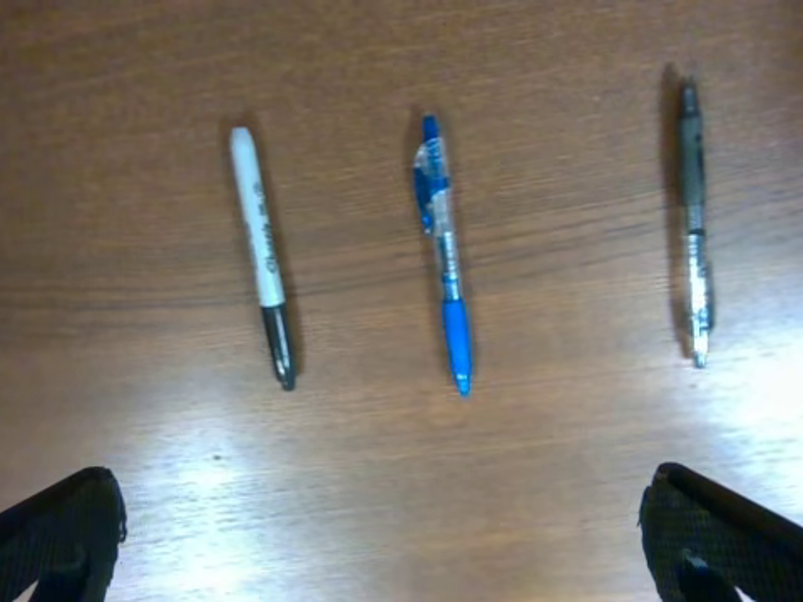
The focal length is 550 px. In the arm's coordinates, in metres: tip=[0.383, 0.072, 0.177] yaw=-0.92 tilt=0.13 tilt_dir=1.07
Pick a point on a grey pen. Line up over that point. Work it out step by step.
Grey pen: pixel (696, 218)
Spot straight below the gripper: (407, 245)
Error right in the image ≈ 0.137 m
Error up in the image ≈ 0.018 m
Image right, in the arm's axes = (cos(yaw), sin(yaw)) = (cos(-0.92), sin(-0.92)) = (0.606, -0.796)
Image up, in the arm's axes = (-sin(yaw), cos(yaw)) = (0.796, 0.606)
Move = error right * image right + error up * image up = 0.137 * (0.606, -0.796) + 0.018 * (0.796, 0.606) = (0.097, -0.098) m
Target = tip + move = (0.383, 0.072) + (0.097, -0.098) = (0.480, -0.026) m
Length of the move = sqrt(0.097^2 + (-0.098)^2) = 0.138 m
Lined up to begin with (within 0.02 m)? 0.138 >= 0.02, so no
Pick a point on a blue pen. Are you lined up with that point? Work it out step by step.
Blue pen: pixel (442, 251)
Spot straight below the gripper: (407, 245)
Error right in the image ≈ 0.017 m
Error up in the image ≈ -0.002 m
Image right, in the arm's axes = (cos(yaw), sin(yaw)) = (cos(-0.92), sin(-0.92)) = (0.606, -0.796)
Image up, in the arm's axes = (-sin(yaw), cos(yaw)) = (0.796, 0.606)
Move = error right * image right + error up * image up = 0.017 * (0.606, -0.796) + (-0.002) * (0.796, 0.606) = (0.009, -0.015) m
Target = tip + move = (0.383, 0.072) + (0.009, -0.015) = (0.392, 0.057) m
Length of the move = sqrt(0.009^2 + (-0.015)^2) = 0.017 m
Lined up (within 0.02 m)? 0.017 < 0.02, so yes
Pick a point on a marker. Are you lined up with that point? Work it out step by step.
Marker: pixel (263, 251)
Spot straight below the gripper: (407, 245)
Error right in the image ≈ -0.070 m
Error up in the image ≈ -0.003 m
Image right, in the arm's axes = (cos(yaw), sin(yaw)) = (cos(-0.92), sin(-0.92)) = (0.606, -0.796)
Image up, in the arm's axes = (-sin(yaw), cos(yaw)) = (0.796, 0.606)
Move = error right * image right + error up * image up = -0.070 * (0.606, -0.796) + (-0.003) * (0.796, 0.606) = (-0.045, 0.054) m
Target = tip + move = (0.383, 0.072) + (-0.045, 0.054) = (0.338, 0.126) m
Length of the move = sqrt((-0.045)^2 + 0.054^2) = 0.070 m
Lined up (within 0.02 m)? 0.070 >= 0.02, so no
